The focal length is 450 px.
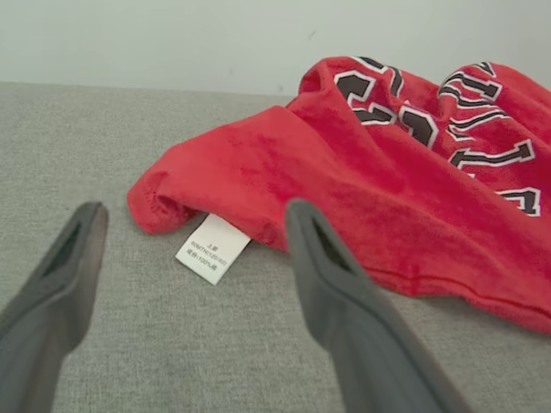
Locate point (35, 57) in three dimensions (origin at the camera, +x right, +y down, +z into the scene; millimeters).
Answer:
(-353, -218, 593)

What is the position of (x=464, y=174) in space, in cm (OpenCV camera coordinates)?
(10.4, -1.9, 27.5)

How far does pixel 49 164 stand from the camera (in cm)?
26.9

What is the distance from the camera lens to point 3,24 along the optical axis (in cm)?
55.0

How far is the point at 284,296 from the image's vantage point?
0.23 meters

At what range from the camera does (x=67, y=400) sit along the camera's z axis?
0.540ft

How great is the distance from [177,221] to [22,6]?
1.683 ft

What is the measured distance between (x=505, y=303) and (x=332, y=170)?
0.328 ft

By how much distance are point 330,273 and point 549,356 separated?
0.20 m

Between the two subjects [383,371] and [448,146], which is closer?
[383,371]

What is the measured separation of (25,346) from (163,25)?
637 millimetres

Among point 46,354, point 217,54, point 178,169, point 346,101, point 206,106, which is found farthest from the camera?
point 217,54

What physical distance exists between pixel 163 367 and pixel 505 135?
255mm

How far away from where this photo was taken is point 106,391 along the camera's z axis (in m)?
0.17

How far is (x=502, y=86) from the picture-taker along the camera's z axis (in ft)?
1.08

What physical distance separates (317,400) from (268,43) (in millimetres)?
592

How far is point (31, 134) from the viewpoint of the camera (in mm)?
295

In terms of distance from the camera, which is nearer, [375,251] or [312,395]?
[312,395]

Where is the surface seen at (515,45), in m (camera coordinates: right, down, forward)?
(0.406, -0.276, 0.819)

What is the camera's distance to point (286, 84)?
738 mm

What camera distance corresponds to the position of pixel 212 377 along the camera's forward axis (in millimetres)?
187

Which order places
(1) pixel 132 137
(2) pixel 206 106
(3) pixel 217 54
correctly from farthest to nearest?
(3) pixel 217 54
(2) pixel 206 106
(1) pixel 132 137

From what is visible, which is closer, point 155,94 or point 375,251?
point 375,251
